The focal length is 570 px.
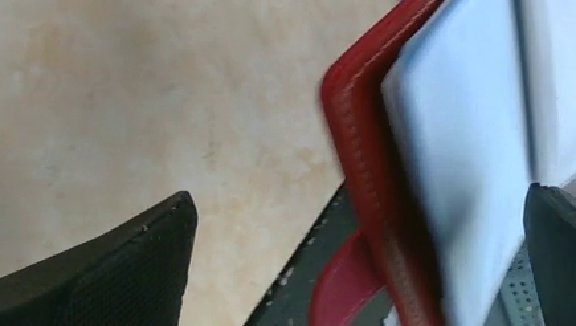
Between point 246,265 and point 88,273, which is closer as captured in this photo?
point 88,273

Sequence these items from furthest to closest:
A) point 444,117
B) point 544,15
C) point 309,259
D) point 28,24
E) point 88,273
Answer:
point 309,259 → point 28,24 → point 544,15 → point 444,117 → point 88,273

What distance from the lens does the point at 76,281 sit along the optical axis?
91 millimetres

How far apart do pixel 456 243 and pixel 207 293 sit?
202 mm

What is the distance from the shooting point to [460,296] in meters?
0.148

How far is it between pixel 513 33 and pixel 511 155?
0.119 ft

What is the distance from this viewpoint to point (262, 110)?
1.312ft

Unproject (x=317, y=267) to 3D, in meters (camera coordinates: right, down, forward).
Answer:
(0.022, 0.074, 0.418)

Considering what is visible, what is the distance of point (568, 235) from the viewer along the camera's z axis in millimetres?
113

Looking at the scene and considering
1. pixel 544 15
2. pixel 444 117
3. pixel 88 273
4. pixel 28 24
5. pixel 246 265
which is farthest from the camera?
pixel 246 265

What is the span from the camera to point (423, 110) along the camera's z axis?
0.117 m

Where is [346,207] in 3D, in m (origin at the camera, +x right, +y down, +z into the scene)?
(0.050, 0.037, 0.478)

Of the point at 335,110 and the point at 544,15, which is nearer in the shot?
the point at 335,110

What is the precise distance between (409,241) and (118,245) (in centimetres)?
6.5

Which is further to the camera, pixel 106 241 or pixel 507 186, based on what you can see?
pixel 507 186

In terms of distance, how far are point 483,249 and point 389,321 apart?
1.162ft

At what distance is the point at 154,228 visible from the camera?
0.118 metres

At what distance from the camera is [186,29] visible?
34.7 centimetres

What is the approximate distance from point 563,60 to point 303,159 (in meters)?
0.286

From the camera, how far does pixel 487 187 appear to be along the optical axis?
0.152 meters

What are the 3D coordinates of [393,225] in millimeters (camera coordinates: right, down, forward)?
(24, 14, 129)

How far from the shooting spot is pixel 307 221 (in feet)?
1.386

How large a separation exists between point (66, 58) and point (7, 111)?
0.041 m
